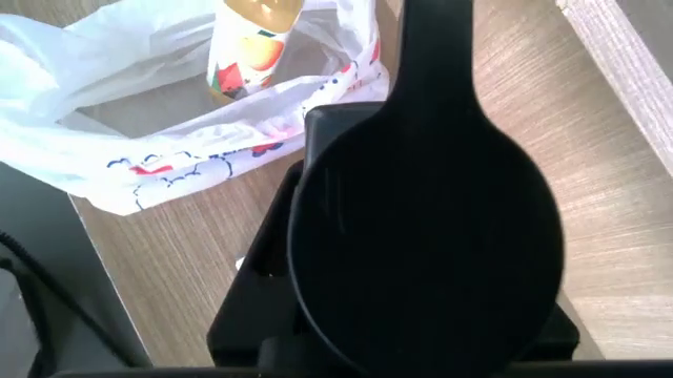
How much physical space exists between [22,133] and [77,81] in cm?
6.3

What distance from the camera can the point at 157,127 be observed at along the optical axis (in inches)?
13.09

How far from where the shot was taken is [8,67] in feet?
0.745

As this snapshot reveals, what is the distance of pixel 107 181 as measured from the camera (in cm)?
26.9

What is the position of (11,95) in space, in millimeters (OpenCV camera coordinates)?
(-227, -63, 236)

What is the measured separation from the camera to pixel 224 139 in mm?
291

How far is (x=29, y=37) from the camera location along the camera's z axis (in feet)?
0.756

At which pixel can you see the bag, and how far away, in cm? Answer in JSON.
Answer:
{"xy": [158, 137], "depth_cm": 27.0}

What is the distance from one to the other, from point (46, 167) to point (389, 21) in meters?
0.330

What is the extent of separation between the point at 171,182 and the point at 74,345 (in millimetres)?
633

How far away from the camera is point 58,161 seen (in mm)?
251

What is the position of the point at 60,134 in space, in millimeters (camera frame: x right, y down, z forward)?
(-200, -37, 245)

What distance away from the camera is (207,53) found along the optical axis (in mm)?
361

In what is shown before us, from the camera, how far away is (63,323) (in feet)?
2.223

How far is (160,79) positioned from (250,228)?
174 millimetres
